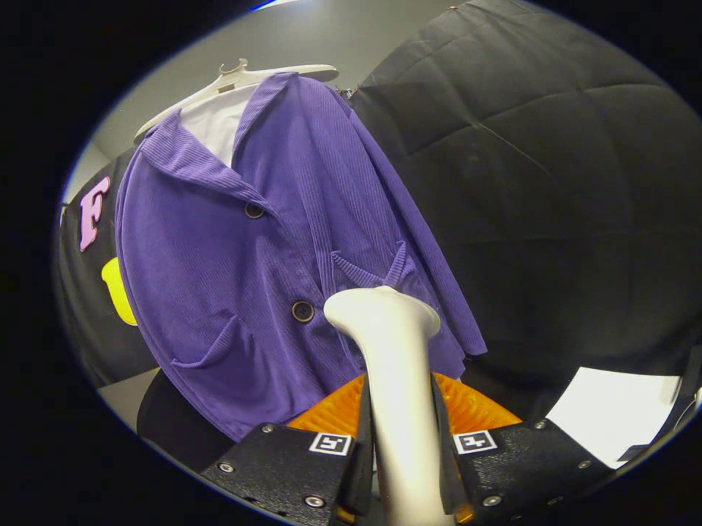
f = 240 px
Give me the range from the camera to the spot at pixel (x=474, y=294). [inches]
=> Around 25.9in.
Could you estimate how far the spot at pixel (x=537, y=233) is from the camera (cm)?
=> 41.6cm from the camera.
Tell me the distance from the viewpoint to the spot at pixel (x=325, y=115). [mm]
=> The depth is 244mm.
